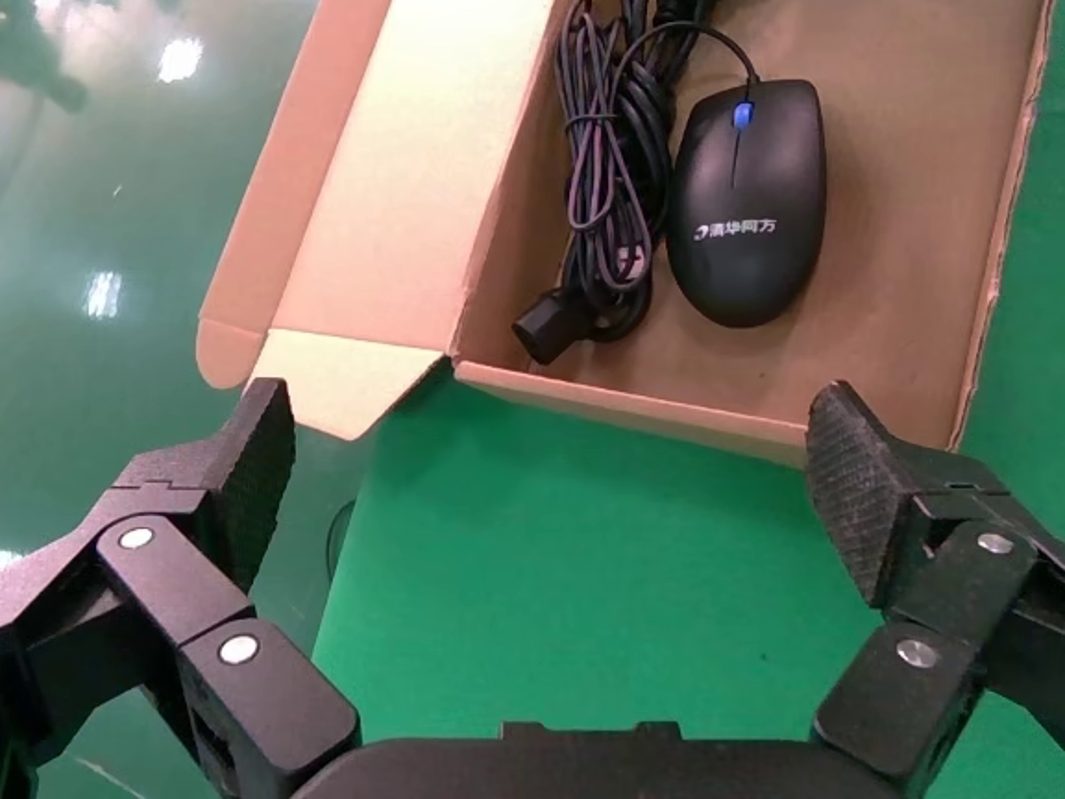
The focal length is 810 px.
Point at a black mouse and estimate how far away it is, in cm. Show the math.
Position in the image: (749, 208)
Edges: (746, 86), (746, 328)
Apparent size = 328 − 86 = 242 px
Physical size ≈ 9.3 cm
Depth = focal length × physical size / apparent size = 810 × 9.3 / 242 = 31.1 cm
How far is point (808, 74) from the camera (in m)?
0.333
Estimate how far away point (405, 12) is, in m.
0.460
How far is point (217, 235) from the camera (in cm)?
51.9
